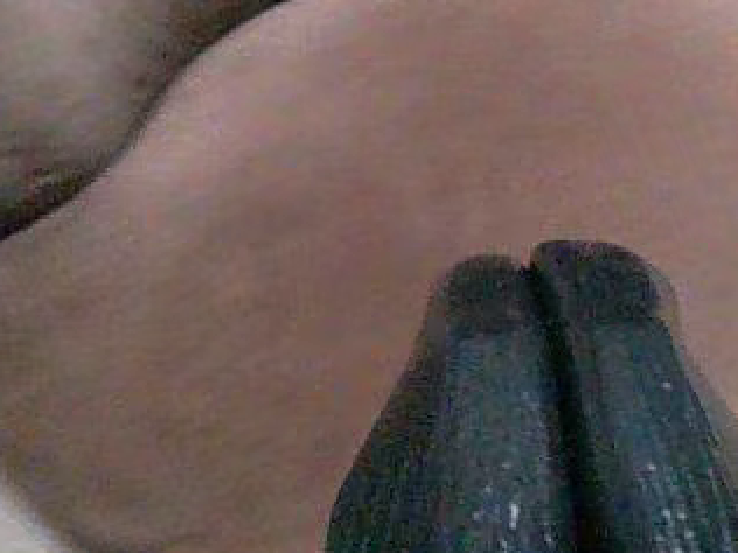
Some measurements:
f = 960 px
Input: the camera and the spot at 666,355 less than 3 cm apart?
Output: no
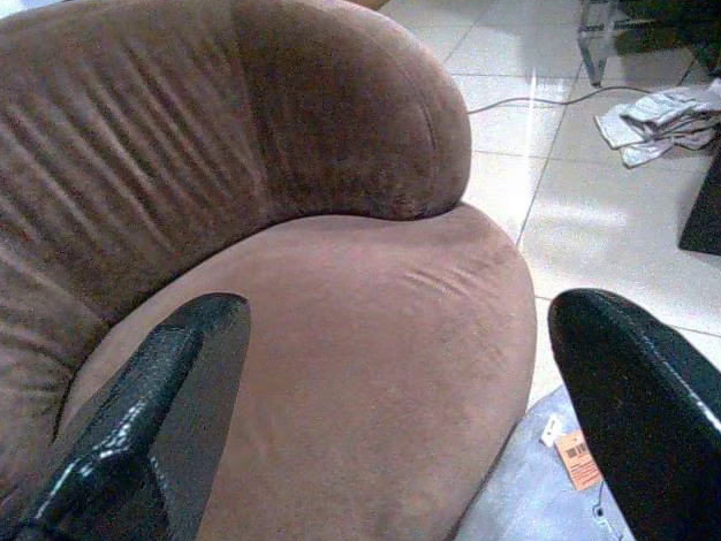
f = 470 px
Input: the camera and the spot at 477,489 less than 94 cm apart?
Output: yes
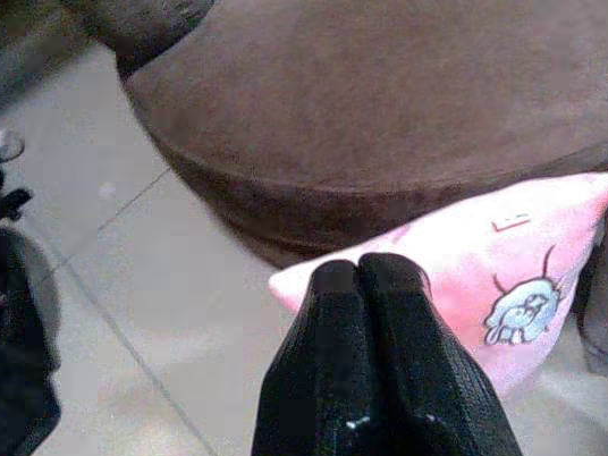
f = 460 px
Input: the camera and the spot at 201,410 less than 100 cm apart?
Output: yes
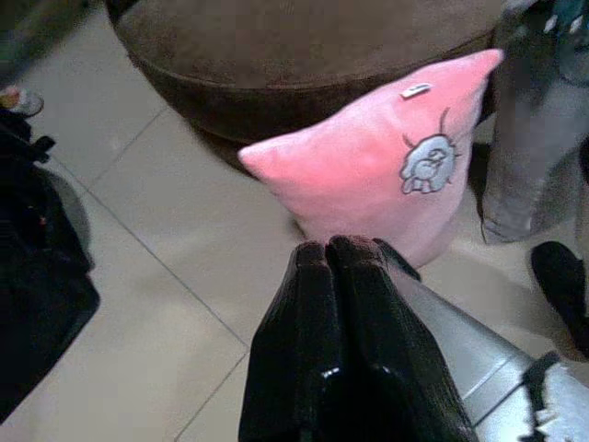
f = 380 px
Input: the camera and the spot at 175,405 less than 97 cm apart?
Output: yes
